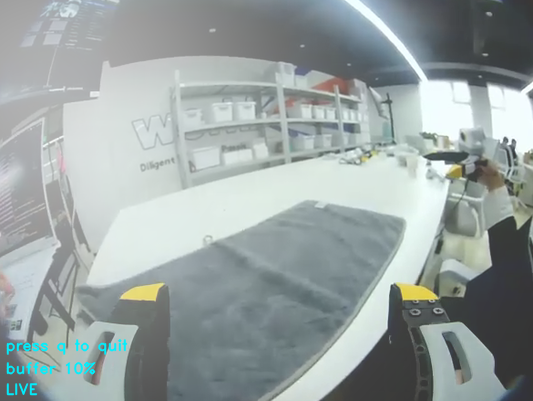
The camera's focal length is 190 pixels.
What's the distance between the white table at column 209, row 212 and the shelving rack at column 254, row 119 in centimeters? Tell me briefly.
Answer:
211.5 centimetres or so.
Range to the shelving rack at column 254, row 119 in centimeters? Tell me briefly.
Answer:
I'd say 244.7 centimetres.
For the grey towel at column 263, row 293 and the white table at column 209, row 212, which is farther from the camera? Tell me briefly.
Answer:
The white table sits farther back.
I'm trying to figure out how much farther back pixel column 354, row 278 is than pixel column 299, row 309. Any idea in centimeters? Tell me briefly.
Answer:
by 3.6 centimetres
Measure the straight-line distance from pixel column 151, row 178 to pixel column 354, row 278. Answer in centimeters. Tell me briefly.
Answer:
Around 279.7 centimetres, point to point.
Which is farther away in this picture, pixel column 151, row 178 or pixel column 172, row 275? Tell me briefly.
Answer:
The farther one is pixel column 151, row 178.
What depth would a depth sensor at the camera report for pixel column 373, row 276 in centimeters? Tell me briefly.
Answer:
About 25.8 centimetres from the camera.
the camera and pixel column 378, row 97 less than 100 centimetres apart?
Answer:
nope
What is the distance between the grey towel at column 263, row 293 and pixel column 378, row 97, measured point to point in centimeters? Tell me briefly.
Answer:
236.3 centimetres
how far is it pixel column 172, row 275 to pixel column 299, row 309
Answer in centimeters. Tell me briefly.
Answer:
24.7 centimetres
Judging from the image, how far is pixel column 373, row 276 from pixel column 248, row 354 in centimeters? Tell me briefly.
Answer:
It's about 21.7 centimetres.
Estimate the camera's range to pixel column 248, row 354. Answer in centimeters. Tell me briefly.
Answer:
Its depth is about 16.9 centimetres.
